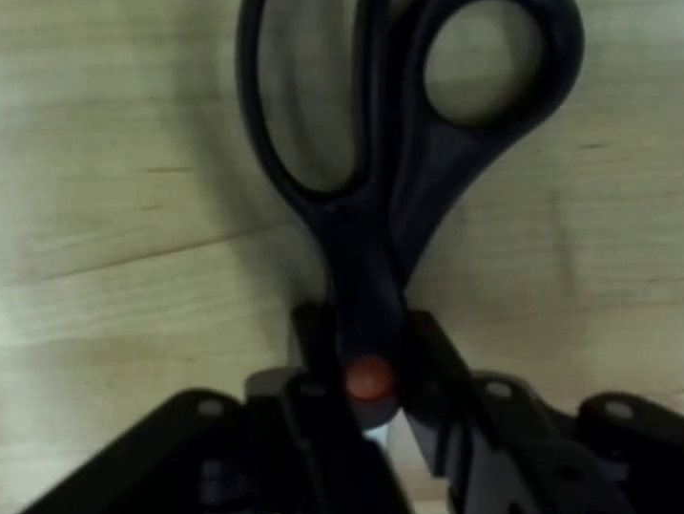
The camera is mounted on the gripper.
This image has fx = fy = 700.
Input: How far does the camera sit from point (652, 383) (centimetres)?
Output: 19.2 centimetres.
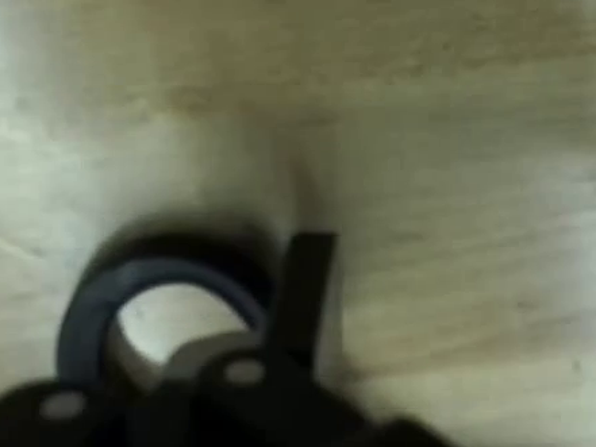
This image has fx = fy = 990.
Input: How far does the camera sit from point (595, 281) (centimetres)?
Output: 16.4 centimetres.
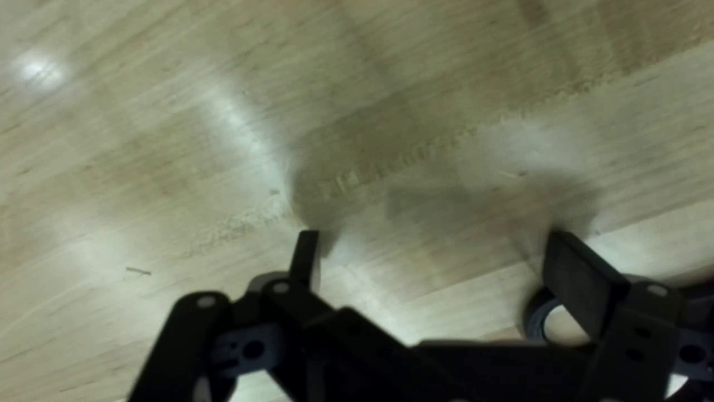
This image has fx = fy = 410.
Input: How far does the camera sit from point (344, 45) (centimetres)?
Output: 14.0 centimetres.
